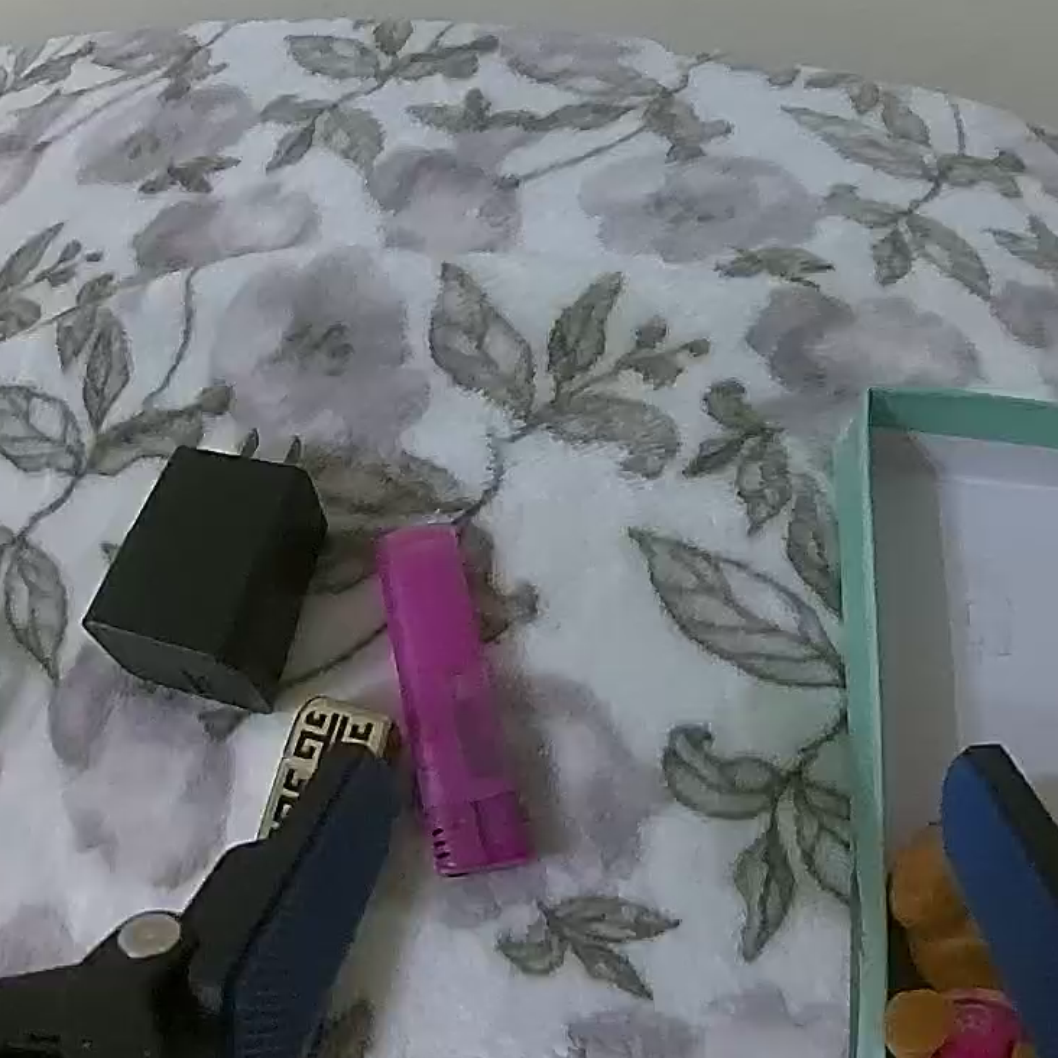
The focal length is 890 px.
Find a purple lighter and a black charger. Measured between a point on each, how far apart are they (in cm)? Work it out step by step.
Purple lighter: at (457, 704), depth ≈ 18.0 cm
Black charger: at (210, 578), depth ≈ 16.8 cm
Gap in the image plane ≈ 5.8 cm
Depth gap = 18.0 − 16.8 = 1.2 cm
Distance = √(gap in the image plane² + depth gap²) = √(5.8² + 1.2²) = 5.9 cm
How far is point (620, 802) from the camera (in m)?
0.182
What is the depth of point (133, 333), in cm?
22.7
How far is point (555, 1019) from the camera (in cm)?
15.7
